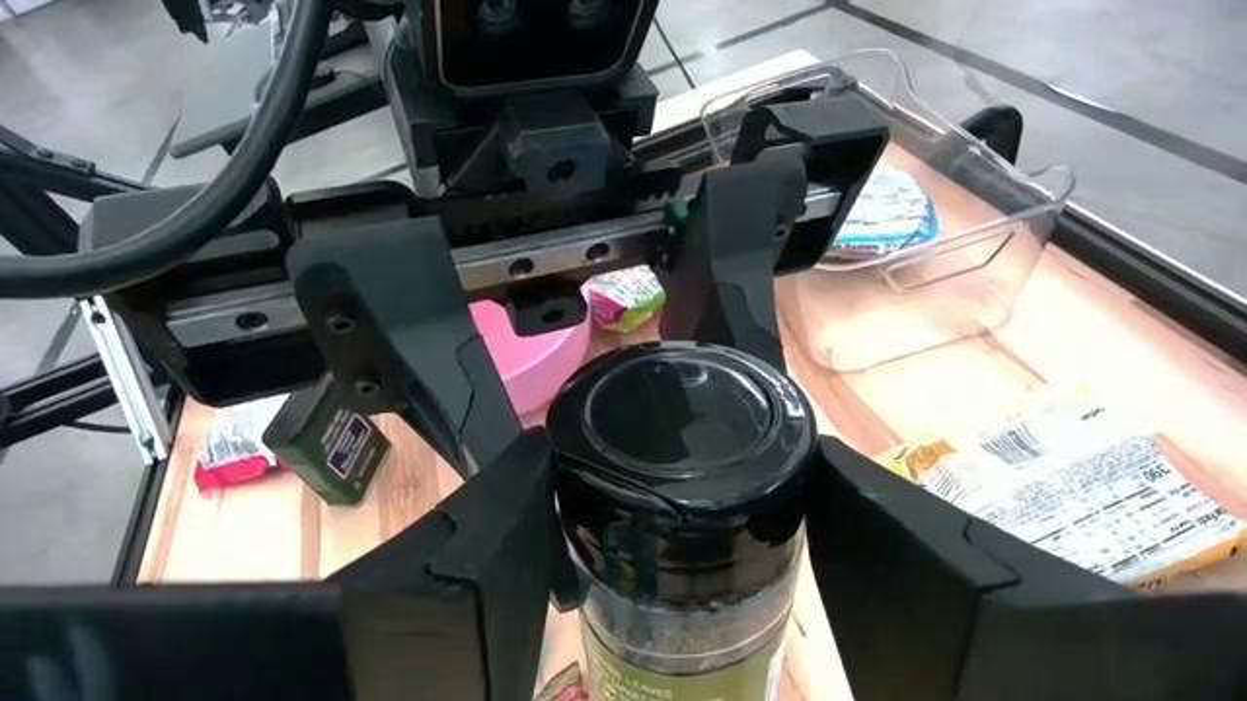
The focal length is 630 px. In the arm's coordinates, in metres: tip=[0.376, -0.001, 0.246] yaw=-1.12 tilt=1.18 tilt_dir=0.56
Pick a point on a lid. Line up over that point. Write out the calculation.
Lid: at (682, 433)
Where the gripper would land: (685, 461)
Offset right in the image ≈ 0.002 m
Offset up in the image ≈ -0.003 m
Image right, in the arm's axes = (cos(yaw), sin(yaw)) = (cos(-1.12), sin(-1.12)) = (0.436, -0.900)
Image up, in the arm's axes = (-sin(yaw), cos(yaw)) = (0.900, 0.436)
Move = offset right · image right + offset up · image up = 0.002 · (0.436, -0.900) + (-0.003) · (0.900, 0.436) = (-0.002, -0.003) m
New position = tip + move = (0.376, -0.001) + (-0.002, -0.003) = (0.374, -0.004) m
Length of the move = √((-0.002)² + (-0.003)²) = 0.004 m
Already lined up (within 0.02 m)? 0.004 < 0.02, so yes
